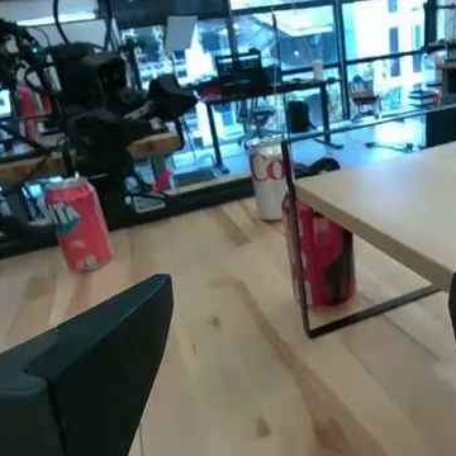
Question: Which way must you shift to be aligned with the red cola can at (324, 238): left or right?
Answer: Right.

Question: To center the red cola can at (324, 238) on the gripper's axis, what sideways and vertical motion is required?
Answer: Right: 1.1 inches; down: 3.6 inches.

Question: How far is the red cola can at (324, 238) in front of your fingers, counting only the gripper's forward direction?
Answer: Around 10.2 inches.

